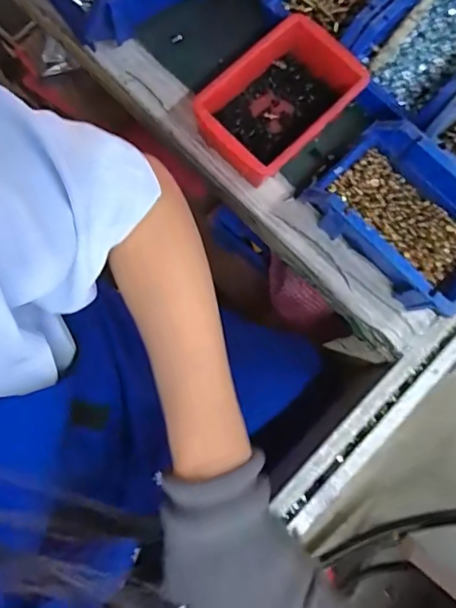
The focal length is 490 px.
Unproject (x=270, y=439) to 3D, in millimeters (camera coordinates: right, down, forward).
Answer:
(46, 152, 572)

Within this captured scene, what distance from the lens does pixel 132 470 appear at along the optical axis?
533mm

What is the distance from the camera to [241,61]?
438 mm

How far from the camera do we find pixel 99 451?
487 millimetres

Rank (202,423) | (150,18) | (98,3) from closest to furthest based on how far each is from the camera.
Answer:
(202,423)
(98,3)
(150,18)

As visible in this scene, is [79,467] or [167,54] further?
[167,54]

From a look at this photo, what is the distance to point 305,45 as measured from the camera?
1.481 feet

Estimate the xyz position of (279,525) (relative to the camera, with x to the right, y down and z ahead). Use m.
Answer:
(0.030, 0.131, 0.303)

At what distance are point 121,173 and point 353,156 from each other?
0.804ft

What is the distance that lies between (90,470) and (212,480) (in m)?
0.22

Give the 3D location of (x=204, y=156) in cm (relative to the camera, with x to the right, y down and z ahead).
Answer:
(-2.4, -14.5, 47.2)

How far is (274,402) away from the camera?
595mm

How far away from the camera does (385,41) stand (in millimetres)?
465

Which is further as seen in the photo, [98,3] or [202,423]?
[98,3]

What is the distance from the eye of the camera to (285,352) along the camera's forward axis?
613 mm

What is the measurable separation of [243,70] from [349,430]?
1.152ft

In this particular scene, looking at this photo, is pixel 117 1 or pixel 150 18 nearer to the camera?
pixel 117 1

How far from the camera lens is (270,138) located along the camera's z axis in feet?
1.55

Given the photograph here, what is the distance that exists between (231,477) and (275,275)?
39.5 cm

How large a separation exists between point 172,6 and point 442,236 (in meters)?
0.35

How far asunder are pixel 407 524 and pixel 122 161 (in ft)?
1.16

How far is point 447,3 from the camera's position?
480 millimetres

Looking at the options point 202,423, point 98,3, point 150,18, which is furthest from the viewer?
point 150,18
